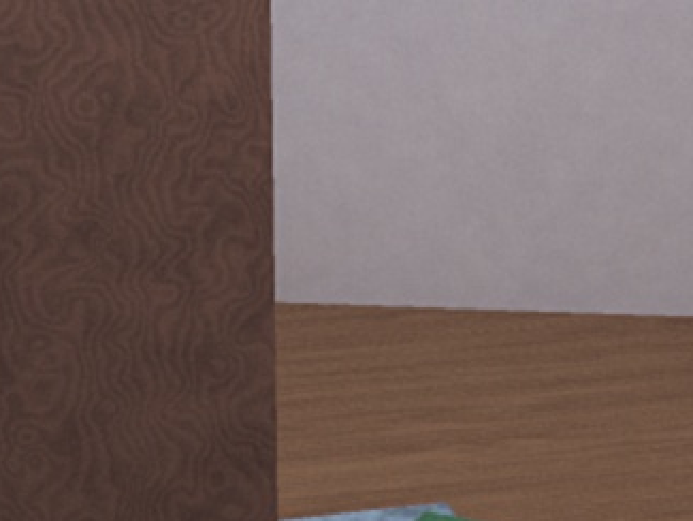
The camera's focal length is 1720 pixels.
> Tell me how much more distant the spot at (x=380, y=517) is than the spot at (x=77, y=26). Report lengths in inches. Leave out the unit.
28.2
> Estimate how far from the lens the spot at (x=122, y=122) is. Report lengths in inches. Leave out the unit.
26.3
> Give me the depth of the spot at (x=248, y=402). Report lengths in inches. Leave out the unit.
28.2
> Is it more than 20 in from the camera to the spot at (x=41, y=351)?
yes
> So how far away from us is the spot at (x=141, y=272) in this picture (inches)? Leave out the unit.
27.1
